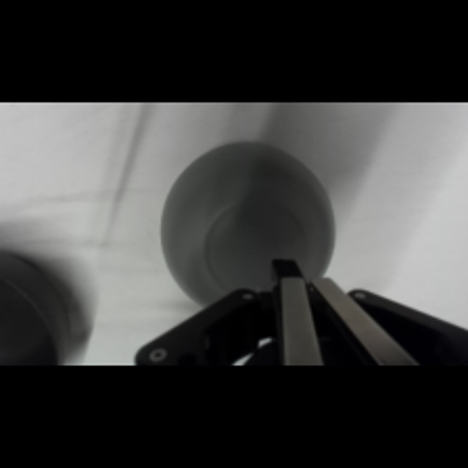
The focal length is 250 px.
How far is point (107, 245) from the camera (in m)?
0.25
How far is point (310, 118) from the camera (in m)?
0.24
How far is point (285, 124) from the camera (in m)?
0.24
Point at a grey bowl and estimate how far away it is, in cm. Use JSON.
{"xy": [237, 207], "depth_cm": 19.2}
